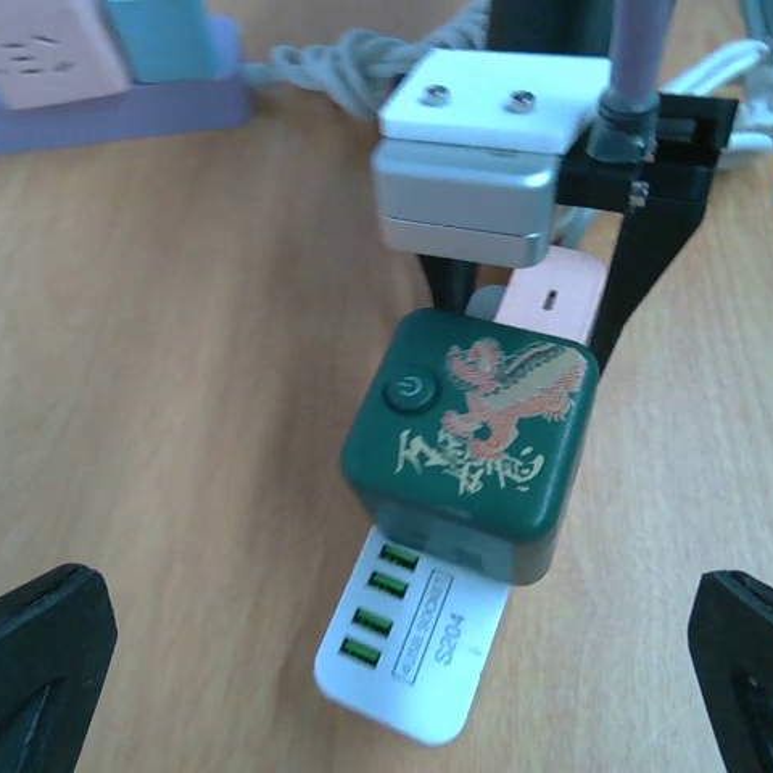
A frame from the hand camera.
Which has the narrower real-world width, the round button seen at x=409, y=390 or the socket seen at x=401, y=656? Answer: round button
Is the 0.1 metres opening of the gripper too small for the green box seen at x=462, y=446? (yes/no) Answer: no
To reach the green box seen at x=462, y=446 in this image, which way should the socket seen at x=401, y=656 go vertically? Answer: up
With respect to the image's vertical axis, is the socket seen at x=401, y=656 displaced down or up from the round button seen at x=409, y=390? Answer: down
